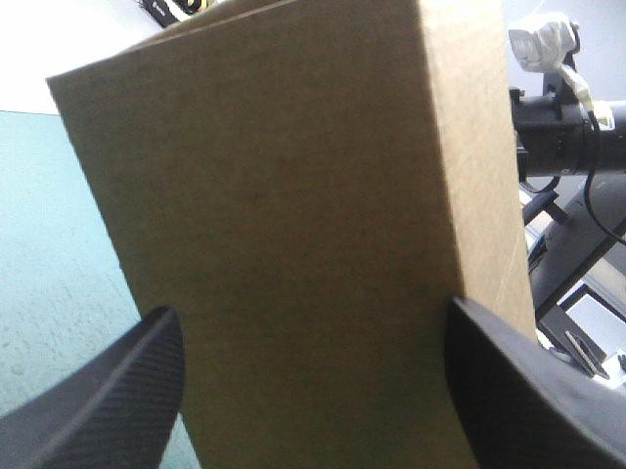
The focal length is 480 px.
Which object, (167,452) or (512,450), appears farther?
(167,452)

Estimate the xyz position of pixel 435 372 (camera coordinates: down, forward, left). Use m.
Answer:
(0.042, 0.126, -0.033)

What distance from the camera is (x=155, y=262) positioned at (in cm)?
13.9

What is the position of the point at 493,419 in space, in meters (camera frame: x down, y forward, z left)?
(0.040, 0.094, -0.035)

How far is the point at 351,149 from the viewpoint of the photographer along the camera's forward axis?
0.368 feet

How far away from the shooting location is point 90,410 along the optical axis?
0.243 ft

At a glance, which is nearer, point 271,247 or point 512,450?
point 512,450

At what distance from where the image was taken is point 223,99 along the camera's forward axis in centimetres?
11.5

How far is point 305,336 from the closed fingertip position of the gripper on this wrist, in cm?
1.5

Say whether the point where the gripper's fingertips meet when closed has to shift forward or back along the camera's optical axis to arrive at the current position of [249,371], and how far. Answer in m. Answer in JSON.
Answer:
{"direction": "forward", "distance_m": 0.024}

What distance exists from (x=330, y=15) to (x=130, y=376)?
0.08 metres

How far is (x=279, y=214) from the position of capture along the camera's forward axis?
0.404ft

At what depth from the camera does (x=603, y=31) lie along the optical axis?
1.96 meters

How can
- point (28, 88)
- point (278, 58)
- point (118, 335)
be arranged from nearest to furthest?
point (278, 58)
point (118, 335)
point (28, 88)

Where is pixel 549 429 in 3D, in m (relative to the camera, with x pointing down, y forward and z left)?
(0.032, 0.072, -0.035)

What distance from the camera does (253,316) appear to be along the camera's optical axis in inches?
5.37

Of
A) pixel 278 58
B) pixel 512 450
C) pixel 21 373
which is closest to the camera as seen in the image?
pixel 512 450

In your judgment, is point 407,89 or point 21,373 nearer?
point 407,89

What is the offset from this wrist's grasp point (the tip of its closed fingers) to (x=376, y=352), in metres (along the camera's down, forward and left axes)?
(0.006, 0.009, -0.016)

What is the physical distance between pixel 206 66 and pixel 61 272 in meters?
0.42

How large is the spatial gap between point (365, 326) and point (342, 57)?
6.8cm

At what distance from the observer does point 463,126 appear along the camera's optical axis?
125 mm

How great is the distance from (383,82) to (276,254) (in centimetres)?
5.2

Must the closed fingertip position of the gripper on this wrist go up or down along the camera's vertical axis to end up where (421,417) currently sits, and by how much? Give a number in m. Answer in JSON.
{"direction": "down", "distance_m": 0.025}

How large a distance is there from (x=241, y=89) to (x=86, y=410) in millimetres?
73

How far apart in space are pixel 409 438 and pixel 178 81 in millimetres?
113

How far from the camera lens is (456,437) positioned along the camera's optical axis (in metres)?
0.13
